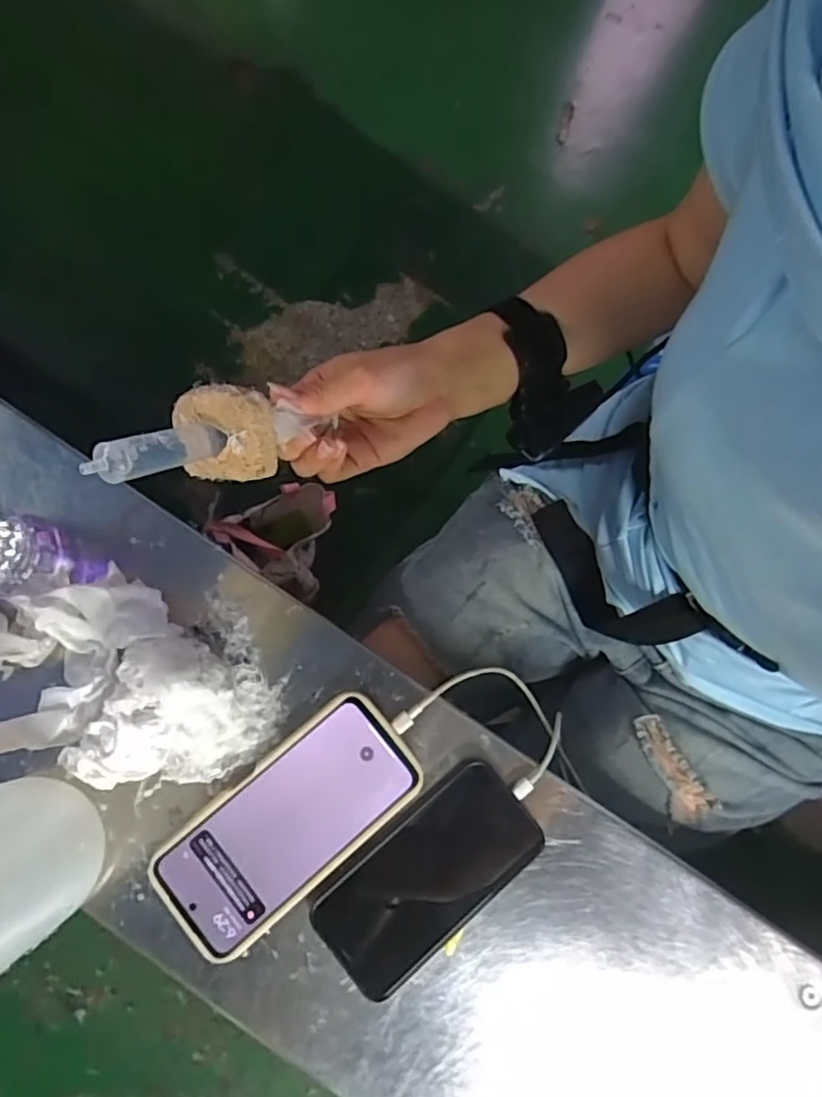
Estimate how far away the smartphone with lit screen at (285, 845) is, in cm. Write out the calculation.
Edge pixels: (176, 921), (394, 729)
Real span across the view ≈ 18.8 cm
Apparent span = sqrt((394 - 176)^2 + (921 - 729)^2) = 290 px
Focal length ≈ 600 px
Depth = focal length * real span / apparent span = 600 * 18.8 / 290 = 38.9 cm
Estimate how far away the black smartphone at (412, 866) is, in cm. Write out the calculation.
Edge pixels: (337, 960), (513, 792)
Real span across the view ≈ 15.7 cm
Apparent span = sqrt((513 - 337)^2 + (960 - 792)^2) = 243 px
Depth = focal length * real span / apparent span = 600 * 15.7 / 243 = 38.8 cm
